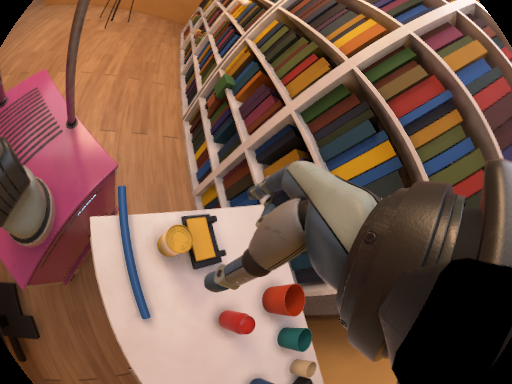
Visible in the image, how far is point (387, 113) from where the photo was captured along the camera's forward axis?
419mm

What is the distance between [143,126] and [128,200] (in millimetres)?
656

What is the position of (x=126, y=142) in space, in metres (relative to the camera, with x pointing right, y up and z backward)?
(-0.971, 0.371, -1.046)

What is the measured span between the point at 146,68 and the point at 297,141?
1956 mm

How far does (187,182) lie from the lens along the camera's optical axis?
1.308 m

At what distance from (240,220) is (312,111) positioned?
0.512 meters

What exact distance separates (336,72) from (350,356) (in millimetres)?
1365

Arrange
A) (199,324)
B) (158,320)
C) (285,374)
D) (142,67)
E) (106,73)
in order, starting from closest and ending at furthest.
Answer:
(158,320), (199,324), (285,374), (106,73), (142,67)

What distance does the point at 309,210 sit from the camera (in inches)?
2.79

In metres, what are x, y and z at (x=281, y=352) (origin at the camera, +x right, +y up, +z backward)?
(0.081, -0.510, -0.395)

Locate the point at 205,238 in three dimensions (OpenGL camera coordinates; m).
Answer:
(-0.110, -0.101, -0.365)

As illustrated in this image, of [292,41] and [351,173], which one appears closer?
[351,173]

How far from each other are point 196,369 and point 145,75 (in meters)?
2.263

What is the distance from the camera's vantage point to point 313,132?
661mm

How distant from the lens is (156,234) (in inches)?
13.47

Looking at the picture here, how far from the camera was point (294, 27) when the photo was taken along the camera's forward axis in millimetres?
828

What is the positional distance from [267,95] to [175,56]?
6.935 ft

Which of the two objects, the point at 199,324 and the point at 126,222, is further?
the point at 199,324

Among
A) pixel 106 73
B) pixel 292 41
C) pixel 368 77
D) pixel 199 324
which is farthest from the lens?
pixel 106 73

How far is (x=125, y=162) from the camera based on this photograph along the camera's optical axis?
3.281 ft

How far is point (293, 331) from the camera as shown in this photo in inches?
15.83

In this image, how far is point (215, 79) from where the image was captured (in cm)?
114.8

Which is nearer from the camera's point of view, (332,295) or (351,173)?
(351,173)
